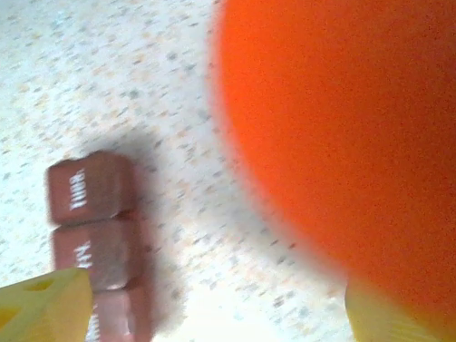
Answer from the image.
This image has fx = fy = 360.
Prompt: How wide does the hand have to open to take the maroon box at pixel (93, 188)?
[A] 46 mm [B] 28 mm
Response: [B]

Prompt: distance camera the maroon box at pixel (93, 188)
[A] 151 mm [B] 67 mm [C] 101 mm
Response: [A]

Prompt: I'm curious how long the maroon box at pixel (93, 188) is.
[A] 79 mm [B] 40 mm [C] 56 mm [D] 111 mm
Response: [B]

